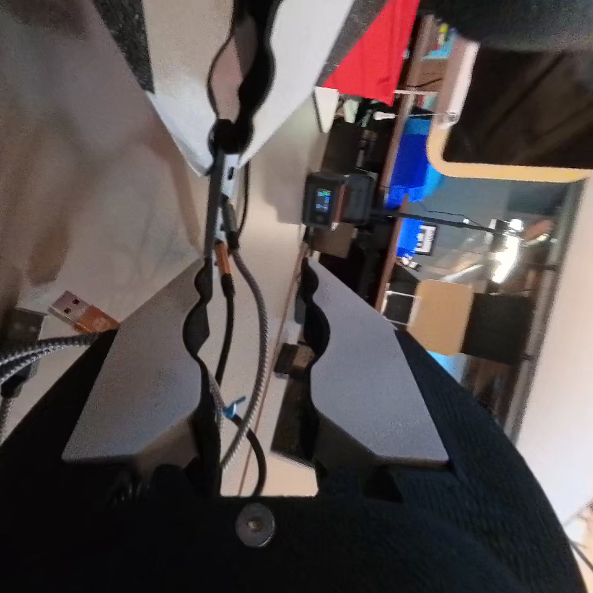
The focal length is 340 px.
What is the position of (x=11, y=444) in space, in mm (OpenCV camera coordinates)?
(-55, 28, 59)

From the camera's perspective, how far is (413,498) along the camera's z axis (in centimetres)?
6.0

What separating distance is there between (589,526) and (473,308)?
10.333 ft

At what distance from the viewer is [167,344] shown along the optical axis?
0.281ft

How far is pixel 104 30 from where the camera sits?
13.1 centimetres

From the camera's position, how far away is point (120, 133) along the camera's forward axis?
0.15 metres

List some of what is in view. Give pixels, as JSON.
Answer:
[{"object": "orange-tipped plug", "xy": [223, 263]}]

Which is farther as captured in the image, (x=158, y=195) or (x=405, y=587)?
(x=158, y=195)

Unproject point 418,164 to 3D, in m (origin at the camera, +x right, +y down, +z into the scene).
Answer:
(0.609, -0.683, 1.817)

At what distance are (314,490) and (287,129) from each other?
4.41 meters

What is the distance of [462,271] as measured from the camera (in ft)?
12.37

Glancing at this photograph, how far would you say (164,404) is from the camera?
7.0cm

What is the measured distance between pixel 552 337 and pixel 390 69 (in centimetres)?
404.5

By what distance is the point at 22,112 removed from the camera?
0.11m

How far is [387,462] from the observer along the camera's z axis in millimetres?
66

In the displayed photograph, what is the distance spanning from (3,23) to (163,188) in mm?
99

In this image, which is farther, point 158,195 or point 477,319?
point 477,319

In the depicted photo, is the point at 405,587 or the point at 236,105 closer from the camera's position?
the point at 405,587
